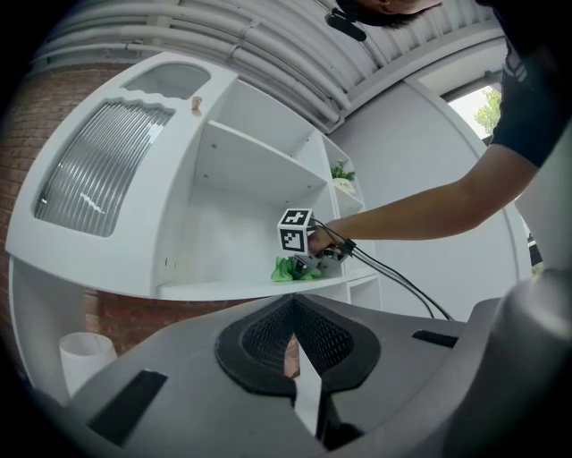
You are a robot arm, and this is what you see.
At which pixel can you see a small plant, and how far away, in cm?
(341, 173), 58 centimetres
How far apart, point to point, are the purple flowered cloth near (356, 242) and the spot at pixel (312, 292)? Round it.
I can't spot any purple flowered cloth.
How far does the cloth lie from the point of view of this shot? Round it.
36 centimetres
